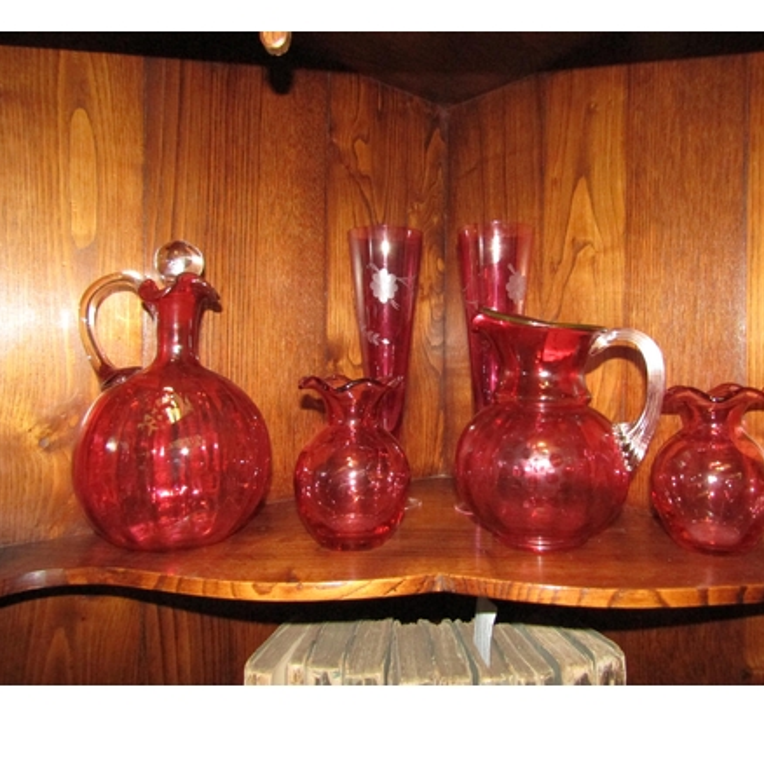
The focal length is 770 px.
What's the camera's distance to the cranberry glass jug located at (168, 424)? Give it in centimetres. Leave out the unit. 50.9
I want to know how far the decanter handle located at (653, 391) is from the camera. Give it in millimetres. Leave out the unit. 547
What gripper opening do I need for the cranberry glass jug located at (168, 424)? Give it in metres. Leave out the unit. 0.120
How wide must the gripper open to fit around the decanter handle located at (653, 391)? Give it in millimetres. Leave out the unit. 58
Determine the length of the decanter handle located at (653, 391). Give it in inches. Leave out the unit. 3.8
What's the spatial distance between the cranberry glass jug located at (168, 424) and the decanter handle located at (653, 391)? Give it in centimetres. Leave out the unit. 33.6
